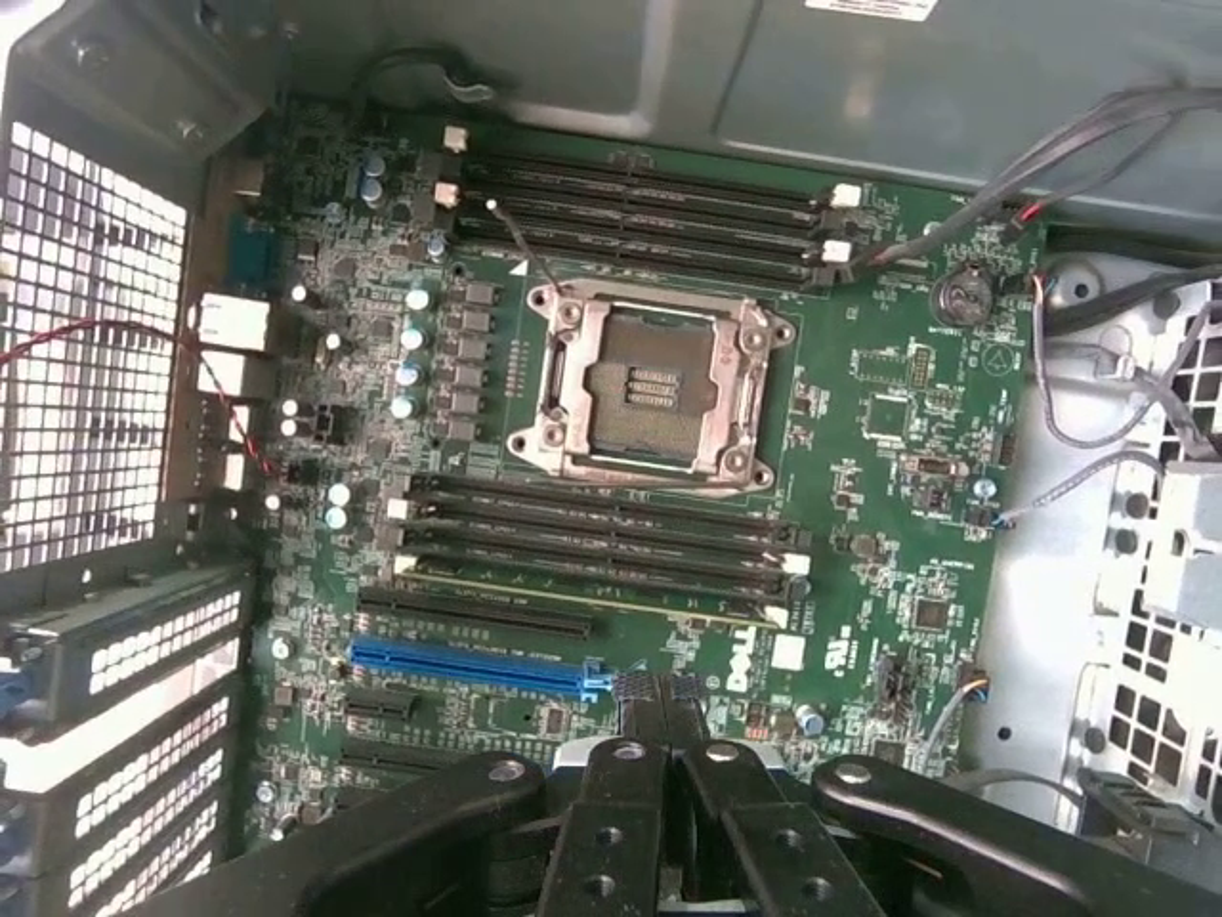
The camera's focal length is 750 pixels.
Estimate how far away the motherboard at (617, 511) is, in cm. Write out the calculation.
Real size ≈ 27.8 cm
Endpoints: (277, 471), (992, 557)
Apparent size = sqrt((992 - 277)^2 + (557 - 471)^2) = 720 px
Depth = focal length * real size / apparent size = 750 * 27.8 / 720 = 29.0 cm
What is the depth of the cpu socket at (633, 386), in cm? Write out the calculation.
Real size ≈ 8.5 cm
Endpoints: (543, 375), (763, 402)
Apparent size = sqrt((763 - 543)^2 + (402 - 375)^2) = 222 px
Depth = focal length * real size / apparent size = 750 * 8.5 / 222 = 28.7 cm
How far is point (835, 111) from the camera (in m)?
0.246
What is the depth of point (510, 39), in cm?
23.6
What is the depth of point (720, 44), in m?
0.217
